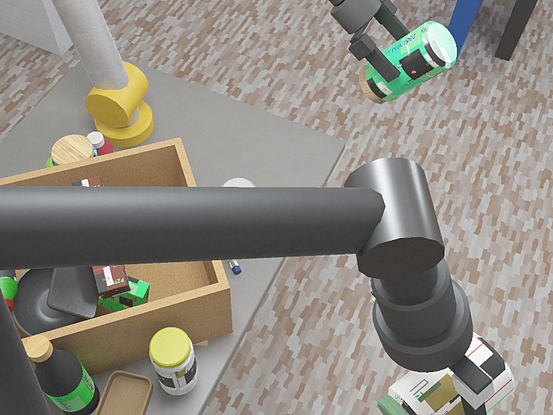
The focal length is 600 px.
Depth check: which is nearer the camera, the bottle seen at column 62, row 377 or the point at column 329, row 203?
point at column 329, row 203
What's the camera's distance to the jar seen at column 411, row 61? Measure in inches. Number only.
33.6
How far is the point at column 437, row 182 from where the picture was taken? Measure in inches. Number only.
87.6
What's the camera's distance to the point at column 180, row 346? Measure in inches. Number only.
33.4
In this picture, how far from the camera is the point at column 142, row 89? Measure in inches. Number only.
46.2
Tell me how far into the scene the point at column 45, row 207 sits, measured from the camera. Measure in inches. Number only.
12.0
